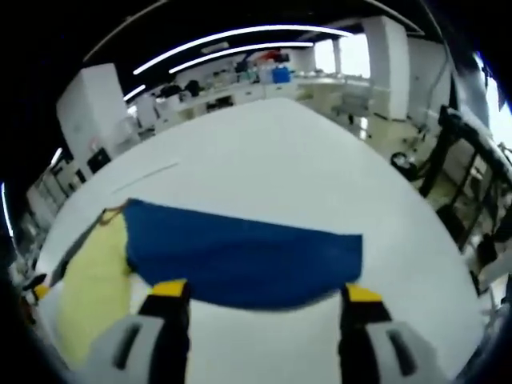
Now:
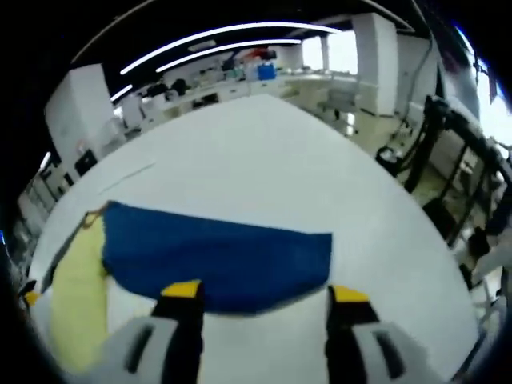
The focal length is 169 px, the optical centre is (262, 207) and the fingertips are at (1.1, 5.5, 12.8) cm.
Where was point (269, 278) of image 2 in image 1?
[300, 277]
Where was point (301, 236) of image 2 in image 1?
[332, 237]
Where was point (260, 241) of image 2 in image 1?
[292, 241]
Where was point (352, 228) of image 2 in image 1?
[369, 230]
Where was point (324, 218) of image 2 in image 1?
[342, 219]
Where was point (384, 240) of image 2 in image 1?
[401, 242]
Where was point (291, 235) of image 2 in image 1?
[322, 236]
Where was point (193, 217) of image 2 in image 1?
[223, 217]
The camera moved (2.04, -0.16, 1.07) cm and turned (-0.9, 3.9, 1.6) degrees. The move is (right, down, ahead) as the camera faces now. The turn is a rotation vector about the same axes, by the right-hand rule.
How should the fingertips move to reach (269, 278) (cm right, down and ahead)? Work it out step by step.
In image 1: (300, 277)
Lens distortion: too large to triangulate
Estimated depth ≈ 13.8 cm
Right of the camera ≈ 0.6 cm
Down from the camera ≈ 6.3 cm
Offset = (right, down, depth) - fingertips = (0.6, 6.3, 13.8) - (1.1, 5.5, 12.8) = (-0.5, 0.8, 1.0) cm
Is that point where the fingertips would close? maybe
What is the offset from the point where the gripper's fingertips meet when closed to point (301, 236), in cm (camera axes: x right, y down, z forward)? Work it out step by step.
In image 1: (332, 237)
Lens distortion: too large to triangulate
Estimated depth ≈ 16.4 cm
Right of the camera = (x - centre x) * depth / focal length = (301 - 262) * 16.4 / 169 = 3.8 cm
Down from the camera = (y - centre y) * depth / focal length = (236 - 207) * 16.4 / 169 = 2.8 cm
Offset = (right, down, depth) - fingertips = (3.8, 2.8, 16.4) - (1.1, 5.5, 12.8) = (2.7, -2.7, 3.6) cm
Is that point where the fingertips would close? no
